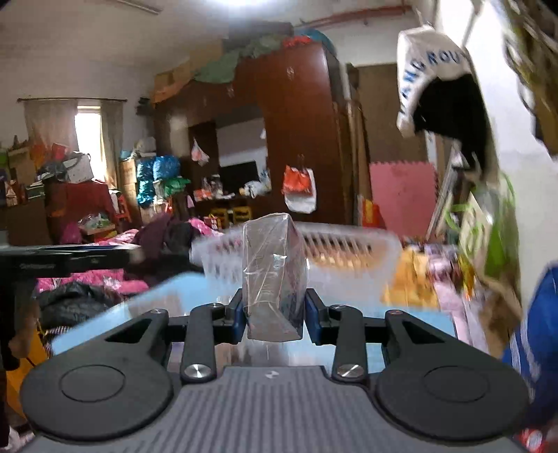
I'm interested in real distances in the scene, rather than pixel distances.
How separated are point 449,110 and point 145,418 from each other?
4.507 feet

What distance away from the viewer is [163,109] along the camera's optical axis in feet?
10.947

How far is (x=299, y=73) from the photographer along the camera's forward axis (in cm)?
232.4

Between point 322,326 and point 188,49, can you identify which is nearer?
point 322,326

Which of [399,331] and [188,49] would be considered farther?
[188,49]

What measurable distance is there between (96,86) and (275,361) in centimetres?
442.4

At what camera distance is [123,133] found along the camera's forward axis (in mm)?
3328

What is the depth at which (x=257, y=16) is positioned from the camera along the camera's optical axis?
2430 millimetres

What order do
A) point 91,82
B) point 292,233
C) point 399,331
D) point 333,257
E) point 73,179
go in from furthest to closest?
point 91,82, point 73,179, point 333,257, point 292,233, point 399,331

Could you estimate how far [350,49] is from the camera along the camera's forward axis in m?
2.480

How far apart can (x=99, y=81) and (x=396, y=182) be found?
4.406 meters

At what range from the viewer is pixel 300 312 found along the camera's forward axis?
11.6 cm

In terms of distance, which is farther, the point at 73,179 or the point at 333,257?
the point at 73,179

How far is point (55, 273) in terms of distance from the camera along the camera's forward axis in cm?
14.2

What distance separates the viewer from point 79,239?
2316 millimetres

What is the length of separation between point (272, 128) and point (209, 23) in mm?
1808

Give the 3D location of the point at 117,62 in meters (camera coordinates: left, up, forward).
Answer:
(2.503, 2.700, 2.871)

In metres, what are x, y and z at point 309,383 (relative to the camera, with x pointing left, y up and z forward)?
(-0.008, -0.035, 0.053)

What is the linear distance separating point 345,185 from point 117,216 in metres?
2.992

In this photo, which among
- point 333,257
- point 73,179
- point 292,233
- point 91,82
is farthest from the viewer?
point 91,82

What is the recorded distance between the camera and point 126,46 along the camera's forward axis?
100.42 inches

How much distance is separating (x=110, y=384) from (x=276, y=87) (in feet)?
9.565

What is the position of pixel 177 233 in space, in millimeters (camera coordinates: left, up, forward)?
(525, -2, 1323)
